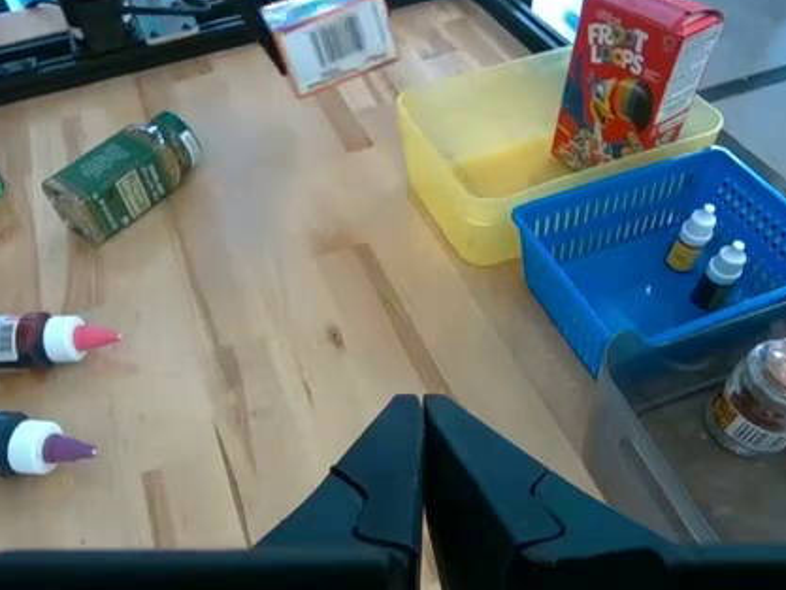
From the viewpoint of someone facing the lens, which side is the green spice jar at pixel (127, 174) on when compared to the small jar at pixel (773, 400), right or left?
right

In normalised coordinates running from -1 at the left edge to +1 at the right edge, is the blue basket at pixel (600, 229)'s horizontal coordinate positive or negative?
positive

